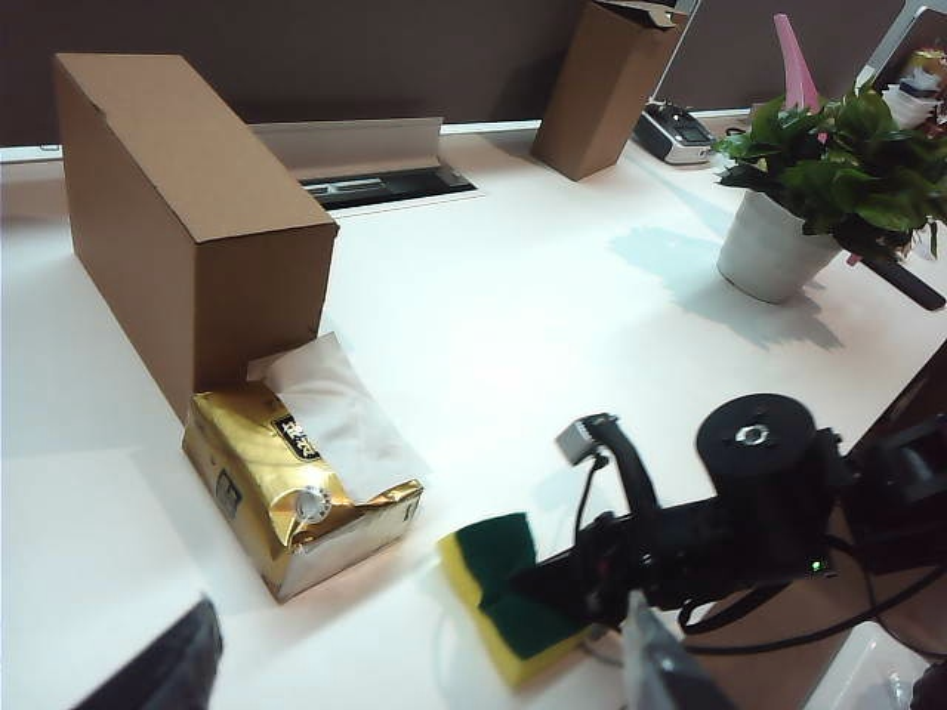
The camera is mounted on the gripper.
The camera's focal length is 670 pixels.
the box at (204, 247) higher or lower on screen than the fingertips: higher
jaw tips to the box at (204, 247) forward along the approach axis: 293 millimetres
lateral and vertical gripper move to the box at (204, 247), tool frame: left 151 millimetres and down 50 millimetres
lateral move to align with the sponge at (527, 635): right 33 millimetres
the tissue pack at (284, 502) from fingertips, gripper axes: left 113 millimetres, down 191 millimetres and forward 244 millimetres
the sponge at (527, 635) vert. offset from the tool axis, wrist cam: down 284 millimetres
